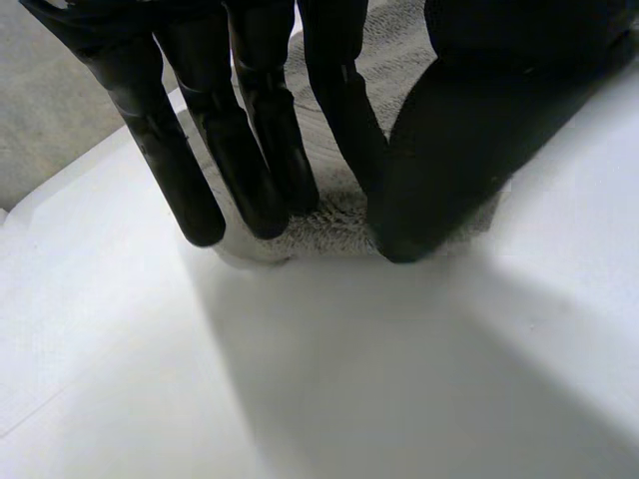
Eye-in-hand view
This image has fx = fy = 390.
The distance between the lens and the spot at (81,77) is 57.4cm.
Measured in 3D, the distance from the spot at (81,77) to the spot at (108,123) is 7.1cm.
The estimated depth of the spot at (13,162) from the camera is 57.8cm.
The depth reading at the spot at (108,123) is 61.3cm.
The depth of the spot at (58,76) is 56.2cm.
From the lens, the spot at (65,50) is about 55.5cm away.
